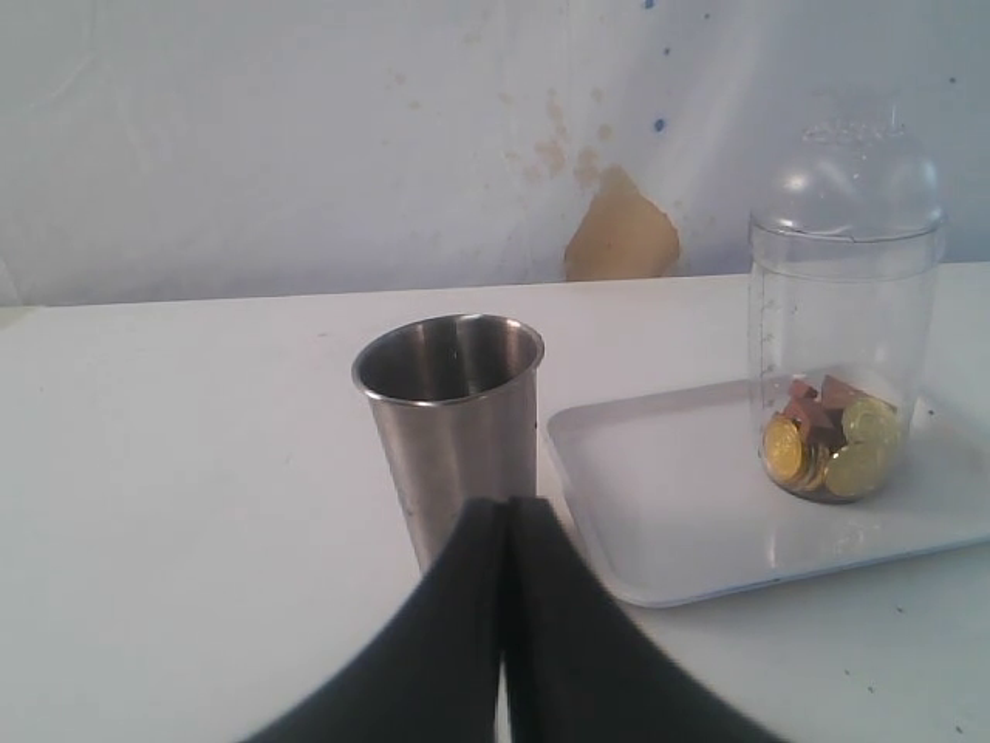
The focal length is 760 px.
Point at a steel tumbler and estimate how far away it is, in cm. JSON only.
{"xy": [452, 426], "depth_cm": 30.5}
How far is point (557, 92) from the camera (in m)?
0.664
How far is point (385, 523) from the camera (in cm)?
41.4
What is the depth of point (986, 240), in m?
0.708
